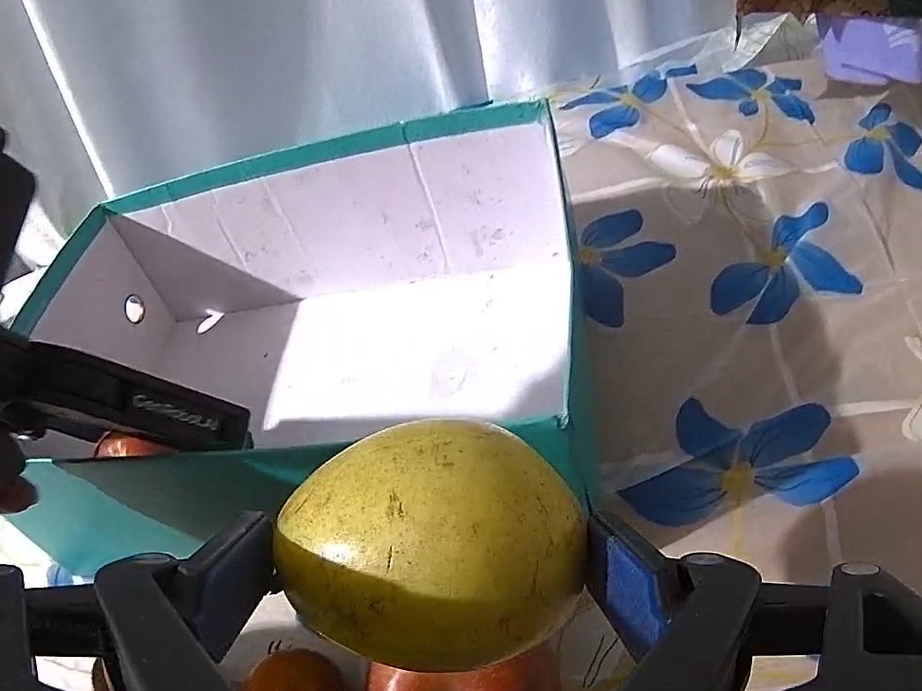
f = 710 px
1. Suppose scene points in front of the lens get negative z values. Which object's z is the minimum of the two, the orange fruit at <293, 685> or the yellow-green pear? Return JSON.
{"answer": "the orange fruit"}
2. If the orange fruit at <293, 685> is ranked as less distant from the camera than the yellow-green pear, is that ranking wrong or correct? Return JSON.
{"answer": "wrong"}
